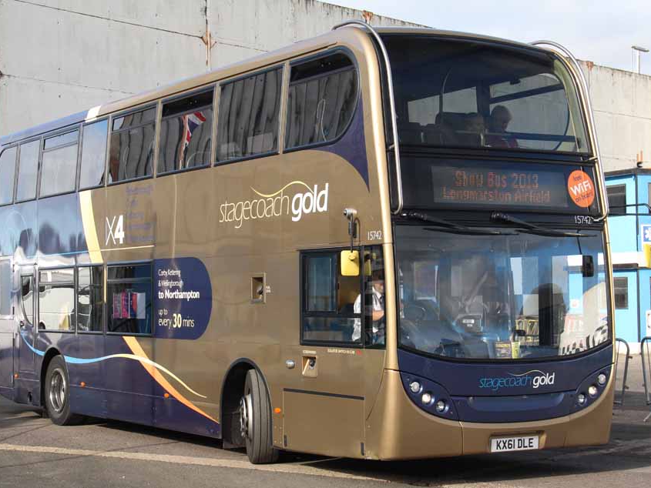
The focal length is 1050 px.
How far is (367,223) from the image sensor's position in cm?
983

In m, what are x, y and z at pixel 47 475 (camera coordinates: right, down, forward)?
(-2.92, 2.43, 10.99)

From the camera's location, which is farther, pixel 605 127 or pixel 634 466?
pixel 605 127

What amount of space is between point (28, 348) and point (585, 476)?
397 inches

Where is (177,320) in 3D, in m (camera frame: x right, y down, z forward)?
(-1.86, 0.96, 13.15)

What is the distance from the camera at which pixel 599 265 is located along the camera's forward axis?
10550mm

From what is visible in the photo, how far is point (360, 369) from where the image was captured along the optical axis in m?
9.85

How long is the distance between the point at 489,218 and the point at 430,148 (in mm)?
878

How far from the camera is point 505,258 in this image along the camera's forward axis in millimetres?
10037

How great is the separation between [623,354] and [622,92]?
59.2 feet

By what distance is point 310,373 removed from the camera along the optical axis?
10585 mm

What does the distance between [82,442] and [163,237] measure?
9.84 feet

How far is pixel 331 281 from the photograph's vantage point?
10.4 m

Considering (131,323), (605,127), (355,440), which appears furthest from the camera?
(605,127)

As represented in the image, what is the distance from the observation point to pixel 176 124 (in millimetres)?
13228

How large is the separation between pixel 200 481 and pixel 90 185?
6.17m

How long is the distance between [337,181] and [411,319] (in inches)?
63.8

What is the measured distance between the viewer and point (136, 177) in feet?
46.2

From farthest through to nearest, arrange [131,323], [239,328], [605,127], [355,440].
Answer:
[605,127] → [131,323] → [239,328] → [355,440]

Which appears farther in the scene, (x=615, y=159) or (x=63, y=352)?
(x=615, y=159)

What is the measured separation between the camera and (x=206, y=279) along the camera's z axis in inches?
495

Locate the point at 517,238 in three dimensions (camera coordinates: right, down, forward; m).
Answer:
(1.84, -0.05, 10.11)

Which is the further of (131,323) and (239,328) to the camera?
(131,323)
